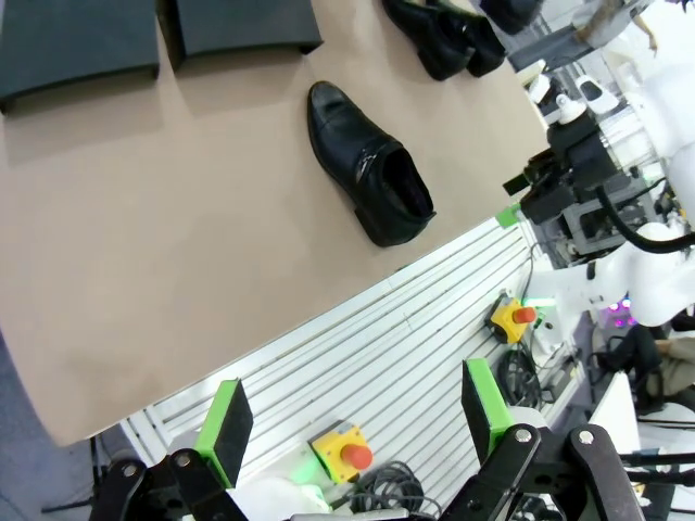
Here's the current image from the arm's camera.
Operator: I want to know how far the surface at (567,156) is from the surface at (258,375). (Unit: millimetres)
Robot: 532 mm
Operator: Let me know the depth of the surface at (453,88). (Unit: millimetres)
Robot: 763 mm
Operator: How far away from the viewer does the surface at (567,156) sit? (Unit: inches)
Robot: 15.7 in
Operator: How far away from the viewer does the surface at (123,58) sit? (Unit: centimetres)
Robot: 36.9 cm
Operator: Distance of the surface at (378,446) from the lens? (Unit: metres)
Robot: 0.670 m
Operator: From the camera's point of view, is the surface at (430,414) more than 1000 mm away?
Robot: no
